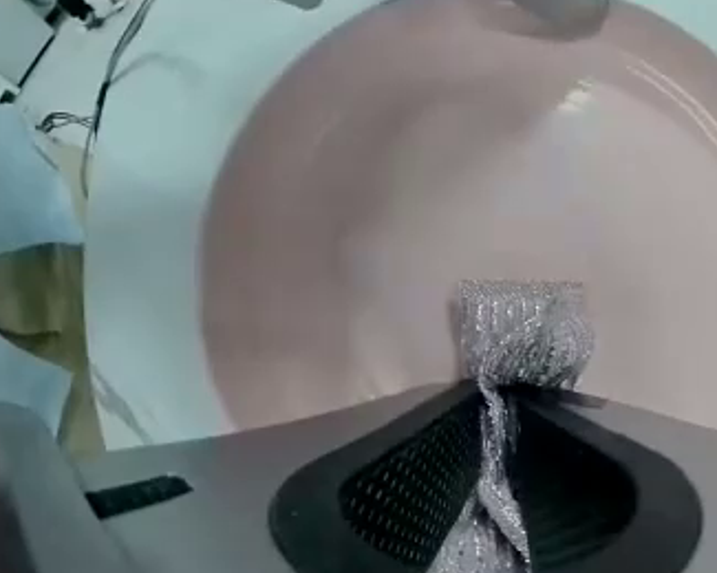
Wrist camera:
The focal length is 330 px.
### the depth at the point at column 715, row 173? No need to be exact. Say it as you would aloud.
Eight centimetres.

### Roughly how far is the point at column 268, row 241 from the point at column 658, row 12 in the actual scene? No need to be exact. Say it as you would aloud.
Twenty-six centimetres.

### Let me check the distance from the point at column 715, row 173 to the point at column 387, row 261. No need to be exact. Say it as you would aloud.
Sixteen centimetres.

### From the camera, how far is the point at column 658, row 12? No need to be exact. Say it as you would aloud.
Ten centimetres.

### Give me the range from the camera to the point at column 541, row 98. No need to be exact. Say it as you would aloud.
Twelve centimetres.

